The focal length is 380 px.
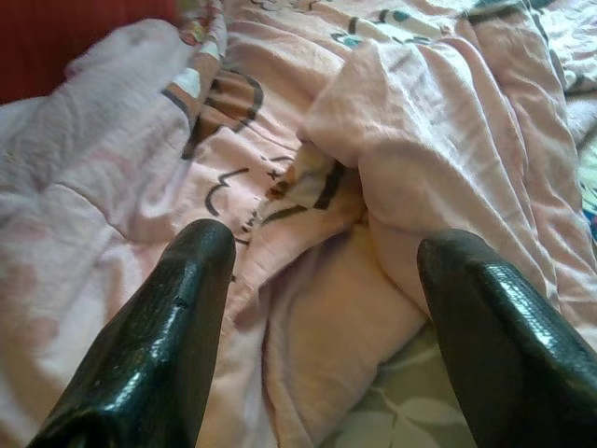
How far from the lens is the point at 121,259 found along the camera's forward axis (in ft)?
0.811

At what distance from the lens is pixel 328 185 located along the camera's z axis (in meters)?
0.262

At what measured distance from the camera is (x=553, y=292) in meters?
0.212

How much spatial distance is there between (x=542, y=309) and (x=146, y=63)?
0.377 m

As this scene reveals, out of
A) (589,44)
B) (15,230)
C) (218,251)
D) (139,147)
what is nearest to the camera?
(218,251)

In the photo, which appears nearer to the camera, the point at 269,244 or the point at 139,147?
the point at 269,244

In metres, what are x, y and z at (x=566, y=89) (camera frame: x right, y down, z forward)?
(0.270, -0.136, 0.372)

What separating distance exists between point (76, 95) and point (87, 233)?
12.5cm

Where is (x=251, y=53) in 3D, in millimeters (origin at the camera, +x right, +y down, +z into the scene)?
(-58, -206, 449)

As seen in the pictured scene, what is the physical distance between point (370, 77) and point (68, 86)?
24.0cm

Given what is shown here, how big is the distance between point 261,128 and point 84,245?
18.7 cm

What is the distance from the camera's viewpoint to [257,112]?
374 mm

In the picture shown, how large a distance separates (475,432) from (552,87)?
29.0cm

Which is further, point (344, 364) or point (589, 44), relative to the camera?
point (589, 44)

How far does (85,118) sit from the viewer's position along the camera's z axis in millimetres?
284

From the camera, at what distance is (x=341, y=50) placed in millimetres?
463

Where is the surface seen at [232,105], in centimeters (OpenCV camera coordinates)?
(-6.8, -12.1, 38.1)

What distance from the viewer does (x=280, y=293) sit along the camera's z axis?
216 mm

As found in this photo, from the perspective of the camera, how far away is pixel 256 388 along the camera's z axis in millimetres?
184

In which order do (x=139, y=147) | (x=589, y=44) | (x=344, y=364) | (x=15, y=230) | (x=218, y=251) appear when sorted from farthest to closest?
(x=589, y=44) > (x=139, y=147) > (x=15, y=230) > (x=344, y=364) > (x=218, y=251)

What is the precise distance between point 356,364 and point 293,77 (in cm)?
30.8

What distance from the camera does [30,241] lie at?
0.224 meters

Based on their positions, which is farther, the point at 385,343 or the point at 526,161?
the point at 526,161
